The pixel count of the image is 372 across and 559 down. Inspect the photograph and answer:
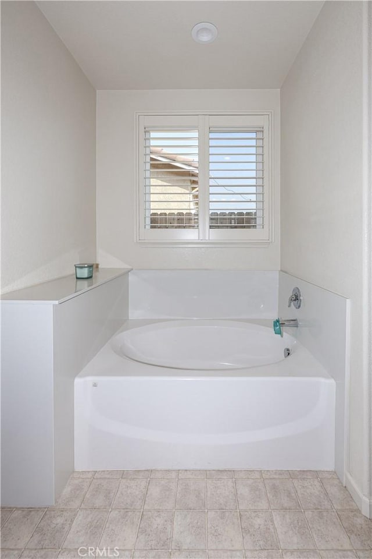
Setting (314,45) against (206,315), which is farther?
(206,315)

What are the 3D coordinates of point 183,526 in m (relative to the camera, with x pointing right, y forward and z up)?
(-0.01, 1.29, -0.89)

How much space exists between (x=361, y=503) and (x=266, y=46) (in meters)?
2.44

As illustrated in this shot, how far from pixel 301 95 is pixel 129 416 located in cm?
209

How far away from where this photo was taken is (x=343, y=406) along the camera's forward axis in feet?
4.98

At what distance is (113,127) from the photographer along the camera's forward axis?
112 inches

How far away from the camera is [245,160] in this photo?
9.23 feet

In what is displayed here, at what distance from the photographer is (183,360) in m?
2.60

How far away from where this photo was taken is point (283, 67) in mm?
2438

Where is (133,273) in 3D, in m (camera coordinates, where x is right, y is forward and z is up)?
(-0.43, 2.87, 0.04)

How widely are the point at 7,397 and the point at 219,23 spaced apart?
2138 millimetres

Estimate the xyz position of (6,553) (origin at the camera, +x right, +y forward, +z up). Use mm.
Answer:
(-596, 1177, -909)

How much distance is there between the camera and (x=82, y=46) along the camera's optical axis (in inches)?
86.2

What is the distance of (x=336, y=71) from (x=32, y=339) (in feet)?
5.74

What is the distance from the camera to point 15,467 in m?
1.38

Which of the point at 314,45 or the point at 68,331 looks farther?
the point at 314,45

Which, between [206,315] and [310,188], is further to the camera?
[206,315]

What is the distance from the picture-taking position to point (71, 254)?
7.70ft

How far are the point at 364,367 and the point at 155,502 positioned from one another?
0.98 meters

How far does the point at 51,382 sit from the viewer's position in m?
1.37

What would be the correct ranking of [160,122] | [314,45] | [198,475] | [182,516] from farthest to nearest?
[160,122], [314,45], [198,475], [182,516]

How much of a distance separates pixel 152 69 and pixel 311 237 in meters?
1.60

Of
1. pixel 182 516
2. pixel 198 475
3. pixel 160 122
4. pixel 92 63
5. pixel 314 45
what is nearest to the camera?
pixel 182 516
